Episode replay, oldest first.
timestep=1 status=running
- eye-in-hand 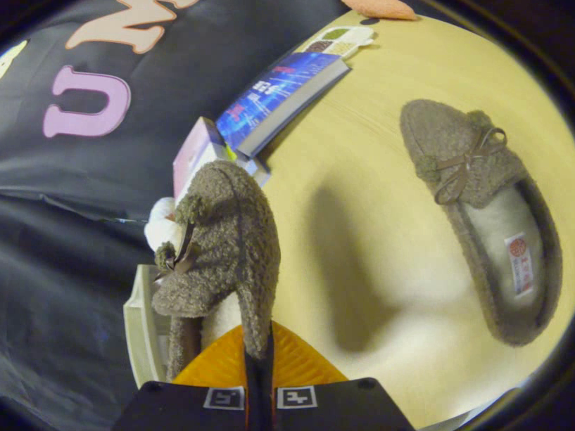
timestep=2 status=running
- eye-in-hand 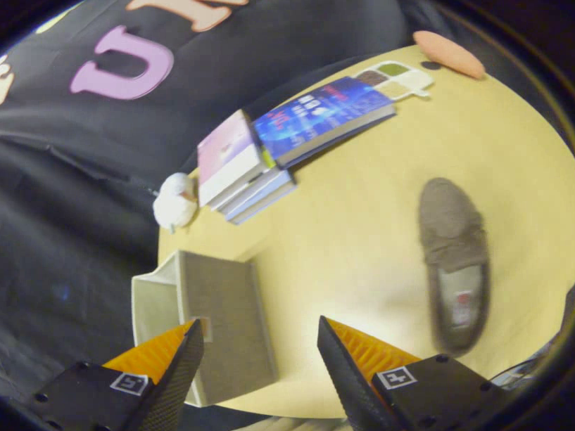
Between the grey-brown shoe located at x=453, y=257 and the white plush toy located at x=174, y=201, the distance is 62 centimetres.
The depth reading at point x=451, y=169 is 28 centimetres.
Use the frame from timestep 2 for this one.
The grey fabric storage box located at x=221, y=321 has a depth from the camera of 28 centimetres.
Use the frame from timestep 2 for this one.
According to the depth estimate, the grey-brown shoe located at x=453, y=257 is 19 centimetres from the camera.
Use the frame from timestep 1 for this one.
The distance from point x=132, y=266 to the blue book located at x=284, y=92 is 87 centimetres.
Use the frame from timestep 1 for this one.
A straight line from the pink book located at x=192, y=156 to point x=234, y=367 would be 45 centimetres long.
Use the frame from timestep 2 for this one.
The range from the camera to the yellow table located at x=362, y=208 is 35 centimetres.
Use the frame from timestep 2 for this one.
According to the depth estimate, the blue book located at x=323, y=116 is 40 centimetres from the camera.
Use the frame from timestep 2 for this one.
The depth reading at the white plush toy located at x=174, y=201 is 58 centimetres.
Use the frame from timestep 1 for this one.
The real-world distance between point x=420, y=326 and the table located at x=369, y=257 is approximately 10 centimetres.
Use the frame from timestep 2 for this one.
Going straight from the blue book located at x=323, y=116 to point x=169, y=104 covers 56 centimetres.
